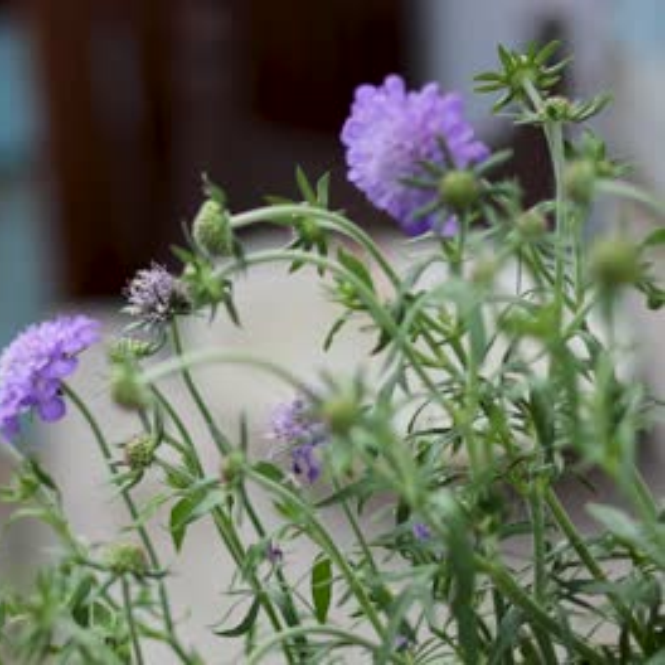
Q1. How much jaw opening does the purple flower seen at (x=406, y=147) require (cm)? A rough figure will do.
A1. 5 cm

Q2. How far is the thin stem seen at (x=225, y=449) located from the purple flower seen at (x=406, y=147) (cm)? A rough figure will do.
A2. 11 cm

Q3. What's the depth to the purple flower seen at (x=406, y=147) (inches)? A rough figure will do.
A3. 36 in

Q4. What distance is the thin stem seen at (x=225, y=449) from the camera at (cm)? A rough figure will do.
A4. 94 cm

